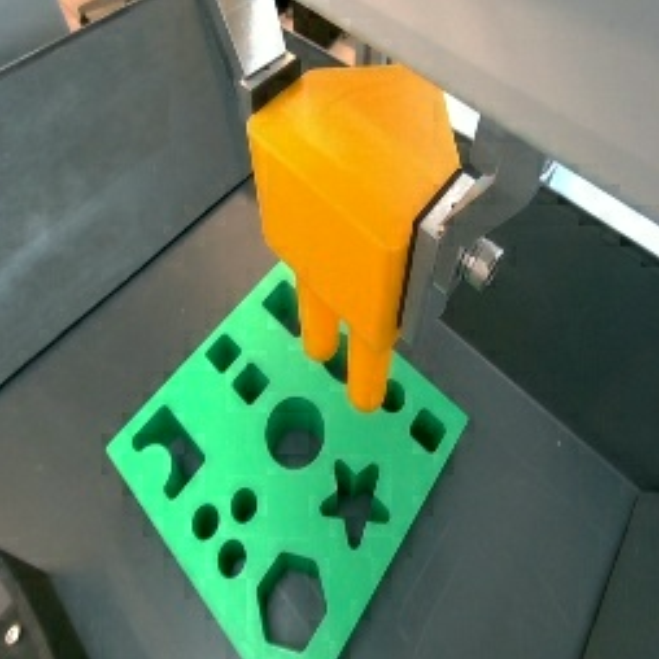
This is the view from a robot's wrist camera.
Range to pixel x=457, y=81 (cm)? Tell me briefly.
Pixel x=457, y=81 sits about 7.6 centimeters away.
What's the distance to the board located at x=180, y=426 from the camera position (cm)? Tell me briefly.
Estimated at 37.3 centimeters.
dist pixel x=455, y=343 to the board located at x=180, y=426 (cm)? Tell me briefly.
I get 29.8 centimeters.
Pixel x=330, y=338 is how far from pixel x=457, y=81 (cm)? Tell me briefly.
That's roughly 12.5 centimeters.
